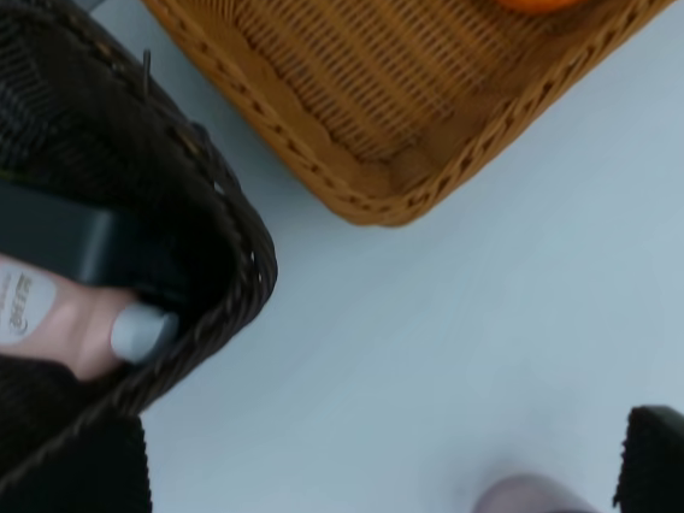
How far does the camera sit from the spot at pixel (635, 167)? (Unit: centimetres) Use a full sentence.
Relative to the camera, the spot at pixel (635, 167) sits at a depth of 39.0cm.
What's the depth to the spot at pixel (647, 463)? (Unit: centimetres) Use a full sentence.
The estimated depth of the spot at pixel (647, 463) from the camera is 11.1cm.
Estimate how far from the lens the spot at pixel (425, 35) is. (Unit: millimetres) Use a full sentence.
The range from the camera to the spot at pixel (425, 35) is 395mm.
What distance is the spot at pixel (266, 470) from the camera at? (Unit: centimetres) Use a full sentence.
Looking through the camera, the spot at pixel (266, 470) is about 39.2cm away.
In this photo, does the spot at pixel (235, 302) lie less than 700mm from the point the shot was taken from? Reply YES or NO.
YES
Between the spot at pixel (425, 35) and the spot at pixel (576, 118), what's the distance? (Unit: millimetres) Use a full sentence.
As the crow flies, the spot at pixel (425, 35) to the spot at pixel (576, 118) is 93mm.
